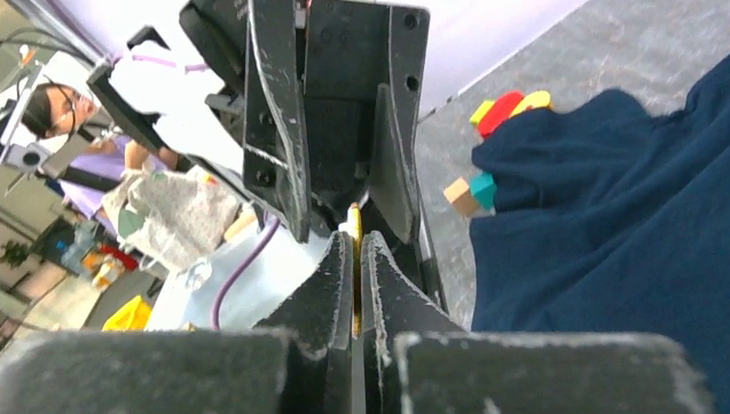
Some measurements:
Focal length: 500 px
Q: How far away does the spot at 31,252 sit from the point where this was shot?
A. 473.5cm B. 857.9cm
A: A. 473.5cm
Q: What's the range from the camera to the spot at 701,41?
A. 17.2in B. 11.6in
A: A. 17.2in
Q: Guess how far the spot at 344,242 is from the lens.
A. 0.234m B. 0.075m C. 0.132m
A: C. 0.132m
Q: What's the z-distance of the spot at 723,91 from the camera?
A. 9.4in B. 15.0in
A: B. 15.0in
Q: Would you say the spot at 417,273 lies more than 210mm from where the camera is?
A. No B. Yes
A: B. Yes
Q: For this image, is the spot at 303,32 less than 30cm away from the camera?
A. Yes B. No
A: A. Yes
